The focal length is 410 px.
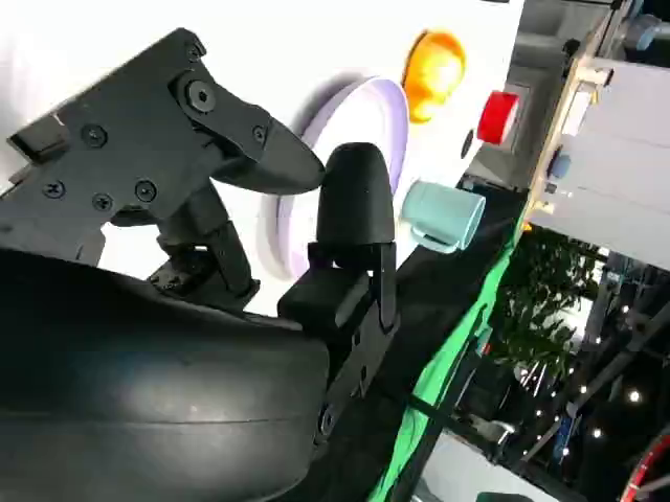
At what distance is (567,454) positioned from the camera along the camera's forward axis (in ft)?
13.985

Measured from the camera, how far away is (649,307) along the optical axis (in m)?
3.950

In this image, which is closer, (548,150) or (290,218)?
(290,218)

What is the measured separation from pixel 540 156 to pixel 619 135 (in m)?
0.411

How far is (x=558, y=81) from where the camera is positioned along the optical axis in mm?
1602

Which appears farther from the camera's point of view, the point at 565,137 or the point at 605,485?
the point at 605,485

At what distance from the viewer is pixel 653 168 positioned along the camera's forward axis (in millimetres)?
1850

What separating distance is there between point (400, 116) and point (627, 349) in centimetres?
473.2

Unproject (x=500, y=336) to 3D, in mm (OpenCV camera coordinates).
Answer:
(1500, 741, 3704)

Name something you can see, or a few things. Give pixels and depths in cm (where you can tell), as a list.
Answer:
- mug (446, 214): 53.5 cm
- plate (352, 106)

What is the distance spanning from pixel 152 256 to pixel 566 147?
7.145 ft

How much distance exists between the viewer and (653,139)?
5.825 feet

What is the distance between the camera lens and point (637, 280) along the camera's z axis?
3.951 meters

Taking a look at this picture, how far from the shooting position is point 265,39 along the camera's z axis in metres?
0.236

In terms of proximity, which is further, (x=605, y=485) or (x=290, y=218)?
(x=605, y=485)

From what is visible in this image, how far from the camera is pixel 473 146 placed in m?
0.782

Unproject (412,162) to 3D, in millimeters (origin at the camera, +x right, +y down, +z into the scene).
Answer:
(100, -119, 530)

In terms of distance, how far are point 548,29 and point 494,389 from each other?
2.178 metres
